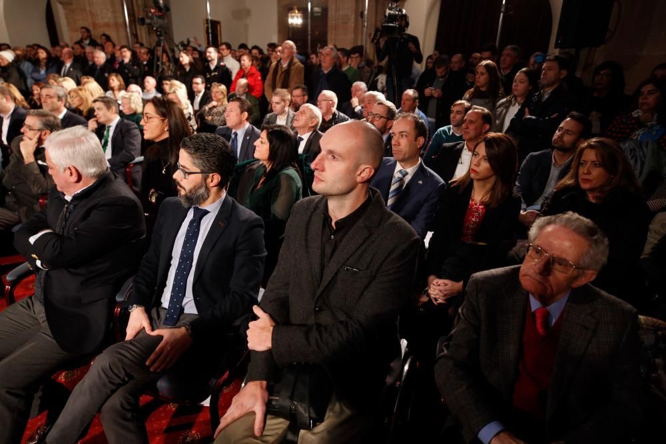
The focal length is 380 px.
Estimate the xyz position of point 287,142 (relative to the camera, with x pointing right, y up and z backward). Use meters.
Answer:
(-0.34, 0.58, -2.80)

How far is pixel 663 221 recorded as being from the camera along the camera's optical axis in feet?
8.45

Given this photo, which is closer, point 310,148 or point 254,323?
point 254,323

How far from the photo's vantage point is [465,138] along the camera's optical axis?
3.26 m

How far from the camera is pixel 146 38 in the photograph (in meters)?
11.6

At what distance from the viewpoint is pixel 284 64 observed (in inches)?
253

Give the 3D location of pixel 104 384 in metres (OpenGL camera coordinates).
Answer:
(-0.92, -0.65, -1.52)

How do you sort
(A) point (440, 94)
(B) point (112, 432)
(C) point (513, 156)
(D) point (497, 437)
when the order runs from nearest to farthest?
(D) point (497, 437)
(B) point (112, 432)
(C) point (513, 156)
(A) point (440, 94)

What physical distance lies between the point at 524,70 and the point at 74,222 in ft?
13.6

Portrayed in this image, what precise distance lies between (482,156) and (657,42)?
4983 mm

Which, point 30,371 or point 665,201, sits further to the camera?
point 665,201

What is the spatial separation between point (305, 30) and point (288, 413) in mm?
12402

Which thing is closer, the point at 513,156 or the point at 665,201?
the point at 513,156

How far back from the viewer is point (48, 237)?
1818 mm

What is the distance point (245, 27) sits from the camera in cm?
1255

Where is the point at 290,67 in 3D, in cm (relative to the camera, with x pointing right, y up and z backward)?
(-72, 260, -640)

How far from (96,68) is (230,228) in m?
8.86

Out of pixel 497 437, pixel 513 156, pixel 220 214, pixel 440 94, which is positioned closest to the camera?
pixel 497 437

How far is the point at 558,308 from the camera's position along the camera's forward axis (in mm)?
1357

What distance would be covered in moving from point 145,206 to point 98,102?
1.54 meters

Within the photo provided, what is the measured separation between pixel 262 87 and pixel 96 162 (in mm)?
5190

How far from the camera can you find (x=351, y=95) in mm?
6277

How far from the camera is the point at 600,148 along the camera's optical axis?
2.20 metres
